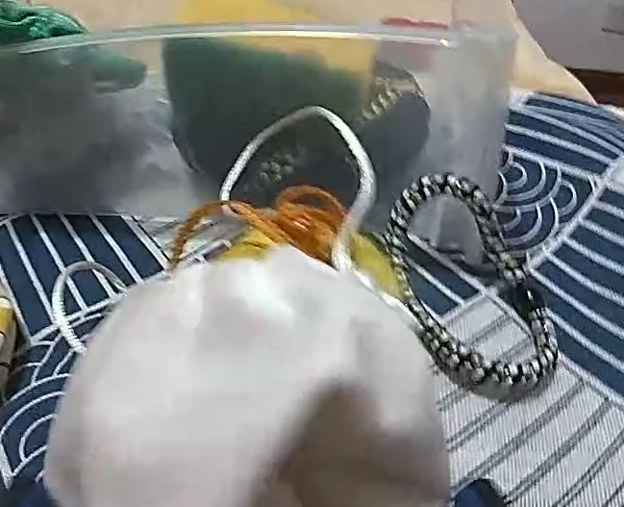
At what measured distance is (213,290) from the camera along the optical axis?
0.325 feet

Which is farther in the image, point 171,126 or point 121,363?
point 171,126

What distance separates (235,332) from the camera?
94mm

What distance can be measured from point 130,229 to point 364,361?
14.1cm

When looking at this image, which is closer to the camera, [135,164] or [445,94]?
[445,94]

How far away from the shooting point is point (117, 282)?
18.9 cm

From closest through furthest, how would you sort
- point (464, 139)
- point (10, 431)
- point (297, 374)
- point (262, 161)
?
point (297, 374) < point (10, 431) < point (464, 139) < point (262, 161)

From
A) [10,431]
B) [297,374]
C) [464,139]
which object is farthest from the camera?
[464,139]

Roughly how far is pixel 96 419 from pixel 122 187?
5.17 inches

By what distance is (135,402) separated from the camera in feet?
0.287

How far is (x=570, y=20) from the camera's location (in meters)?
1.548

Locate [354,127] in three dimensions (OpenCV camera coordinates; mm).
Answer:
(13, -37, 173)

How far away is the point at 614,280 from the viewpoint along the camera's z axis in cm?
17.6

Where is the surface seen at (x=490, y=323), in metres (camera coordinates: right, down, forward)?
(0.053, 0.019, 0.169)

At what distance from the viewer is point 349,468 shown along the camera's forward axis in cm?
9.7

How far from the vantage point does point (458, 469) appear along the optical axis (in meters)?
0.133

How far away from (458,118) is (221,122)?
2.78 inches

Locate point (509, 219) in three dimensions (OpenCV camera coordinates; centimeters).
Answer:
(7.2, -1.4, 20.9)

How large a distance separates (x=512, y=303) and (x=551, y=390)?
33mm

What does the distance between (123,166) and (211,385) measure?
0.129 metres

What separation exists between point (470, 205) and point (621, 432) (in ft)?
0.255

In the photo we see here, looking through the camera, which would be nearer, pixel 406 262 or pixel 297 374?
pixel 297 374

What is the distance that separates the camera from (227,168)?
0.627 feet
